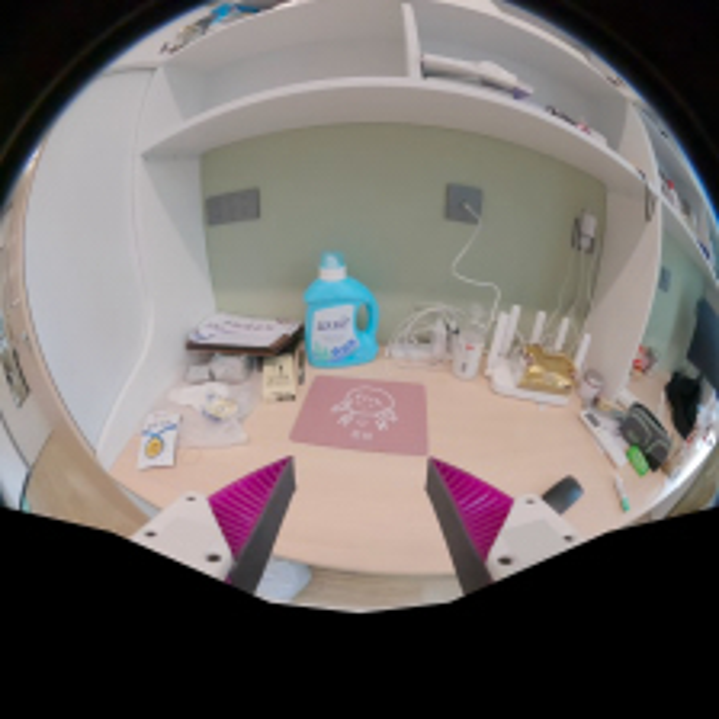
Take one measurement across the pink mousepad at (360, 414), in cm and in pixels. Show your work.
Actual size ≈ 26.0 cm
Endpoints: (302, 410), (426, 420)
Apparent size = sqrt((426 - 302)^2 + (420 - 410)^2) = 124 px
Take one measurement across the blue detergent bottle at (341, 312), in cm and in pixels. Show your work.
Actual size ≈ 26.2 cm
Endpoints: (341, 255), (341, 364)
Apparent size = 364 - 255 = 109 px
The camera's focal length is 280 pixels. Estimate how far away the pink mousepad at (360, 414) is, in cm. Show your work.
Depth = focal length * actual size / apparent size = 280 * 26.0 / 124 = 58.7 cm
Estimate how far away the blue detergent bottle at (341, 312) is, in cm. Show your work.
Depth = focal length * actual size / apparent size = 280 * 26.2 / 109 = 67.3 cm
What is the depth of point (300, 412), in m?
0.57
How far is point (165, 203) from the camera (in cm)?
47.6
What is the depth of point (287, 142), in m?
0.53
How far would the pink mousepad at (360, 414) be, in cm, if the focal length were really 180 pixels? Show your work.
Depth = focal length * actual size / apparent size = 180 * 26.0 / 124 = 37.7 cm
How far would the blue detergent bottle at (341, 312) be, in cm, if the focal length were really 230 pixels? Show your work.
Depth = focal length * actual size / apparent size = 230 * 26.2 / 109 = 55.3 cm
